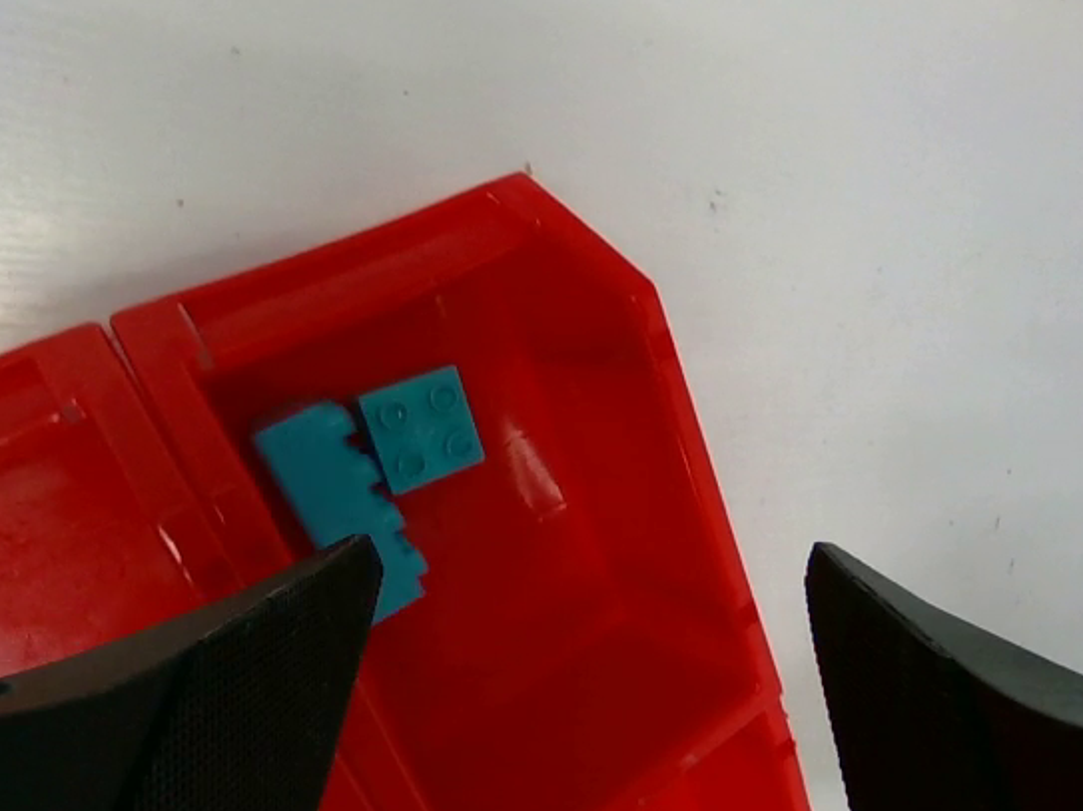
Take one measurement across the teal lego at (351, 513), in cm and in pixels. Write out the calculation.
True size ≈ 6.3 cm
Opposite edges: (294, 415), (404, 605)
Size in the image = √((404 - 294)² + (605 - 415)²) = 220 px
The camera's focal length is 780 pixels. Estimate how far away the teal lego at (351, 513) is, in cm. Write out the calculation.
Depth = focal length · true size / size in the image = 780 · 6.3 / 220 = 22.3 cm
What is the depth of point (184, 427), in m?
0.17
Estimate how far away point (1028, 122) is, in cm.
40.2
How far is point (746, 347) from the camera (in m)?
0.33
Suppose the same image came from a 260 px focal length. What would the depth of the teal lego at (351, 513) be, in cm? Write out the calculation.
Depth = focal length · true size / size in the image = 260 · 6.3 / 220 = 7.4 cm
